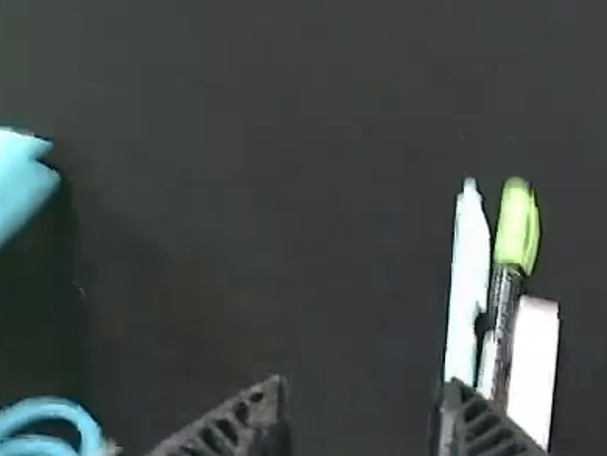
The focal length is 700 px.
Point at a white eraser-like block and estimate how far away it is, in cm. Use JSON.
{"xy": [533, 366], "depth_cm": 27.1}
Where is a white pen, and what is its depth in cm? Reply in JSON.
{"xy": [463, 280], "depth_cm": 28.9}
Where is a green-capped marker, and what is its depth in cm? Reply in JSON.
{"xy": [511, 249], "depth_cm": 28.9}
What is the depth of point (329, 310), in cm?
28.6
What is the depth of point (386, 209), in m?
0.30
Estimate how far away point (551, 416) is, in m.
0.27
